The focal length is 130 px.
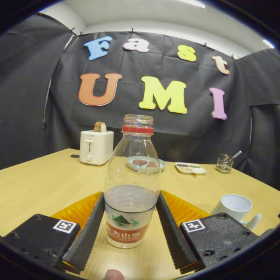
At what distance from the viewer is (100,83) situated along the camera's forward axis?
81.2cm

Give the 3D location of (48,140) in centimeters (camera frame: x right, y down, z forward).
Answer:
(-69.3, 0.1, 79.6)

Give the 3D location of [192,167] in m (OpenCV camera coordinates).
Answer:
(0.290, 0.166, 0.646)

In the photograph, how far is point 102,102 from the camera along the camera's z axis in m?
0.810

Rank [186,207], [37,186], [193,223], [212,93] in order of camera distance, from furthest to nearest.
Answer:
[212,93], [37,186], [186,207], [193,223]

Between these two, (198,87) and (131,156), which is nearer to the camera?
(131,156)

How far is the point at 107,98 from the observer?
0.813 meters

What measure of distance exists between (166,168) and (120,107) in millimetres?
530

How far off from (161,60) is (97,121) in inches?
31.01

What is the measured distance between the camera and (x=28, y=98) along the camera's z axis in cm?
58.1

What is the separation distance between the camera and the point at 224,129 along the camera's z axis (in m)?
0.904

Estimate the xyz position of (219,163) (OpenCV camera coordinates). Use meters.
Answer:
(0.491, 0.155, 0.661)

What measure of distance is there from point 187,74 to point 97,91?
0.742 meters

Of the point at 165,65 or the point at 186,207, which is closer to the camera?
the point at 186,207

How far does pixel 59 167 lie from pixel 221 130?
1120 millimetres

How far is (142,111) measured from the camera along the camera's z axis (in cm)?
83.3

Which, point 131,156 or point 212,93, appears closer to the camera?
point 131,156

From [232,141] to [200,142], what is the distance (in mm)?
373

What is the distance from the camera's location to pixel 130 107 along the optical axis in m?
0.826

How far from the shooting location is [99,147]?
0.531 meters

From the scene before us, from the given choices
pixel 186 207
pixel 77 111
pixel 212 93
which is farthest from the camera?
pixel 212 93

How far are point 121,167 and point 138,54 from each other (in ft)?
3.739

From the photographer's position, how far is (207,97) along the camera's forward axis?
34.86 inches
